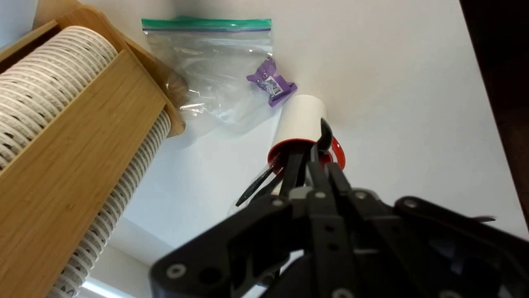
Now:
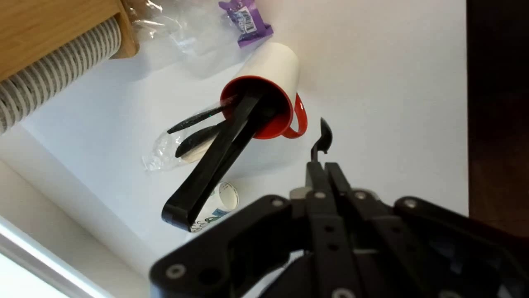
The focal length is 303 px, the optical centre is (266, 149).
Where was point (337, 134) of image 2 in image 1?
[374, 155]
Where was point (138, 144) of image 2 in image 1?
[196, 197]
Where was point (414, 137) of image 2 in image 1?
[448, 144]
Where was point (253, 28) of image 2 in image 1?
[280, 90]
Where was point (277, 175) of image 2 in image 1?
hidden
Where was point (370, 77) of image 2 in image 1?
[394, 103]
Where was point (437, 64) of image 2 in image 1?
[454, 81]
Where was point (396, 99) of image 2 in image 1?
[423, 116]
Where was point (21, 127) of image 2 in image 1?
hidden
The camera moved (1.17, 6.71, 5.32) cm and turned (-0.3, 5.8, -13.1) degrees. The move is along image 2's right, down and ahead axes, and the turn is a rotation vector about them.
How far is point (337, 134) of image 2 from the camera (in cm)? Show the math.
Same point in image 1: (374, 155)
Lens distortion: small
With the camera's turn undone = (374, 155) rotated by (0.3, -5.8, 13.1) degrees = (337, 173)
Shift in y = 173 - 134 = 39 px
Pixels from centre = 173 - 149 = 24 px
Depth = (focal length · move down - pixels from centre · move ahead) / shift = (303 · 6.71 - 24 · 5.32) / 39 = (2033.13 - 127.68) / 39 = 1905.45 / 39 = 48.9 cm
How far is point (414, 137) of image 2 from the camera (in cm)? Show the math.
Same point in image 1: (448, 144)
Lens distortion: small
With the camera's turn undone = (448, 144) rotated by (0.3, -5.8, 13.1) degrees = (406, 179)
Shift in y = 179 - 137 = 42 px
Pixels from centre = 179 - 149 = 30 px
Depth = (focal length · move down - pixels from centre · move ahead) / shift = (303 · 6.71 - 30 · 5.32) / 42 = (2033.13 - 159.6) / 42 = 1873.53 / 42 = 44.6 cm
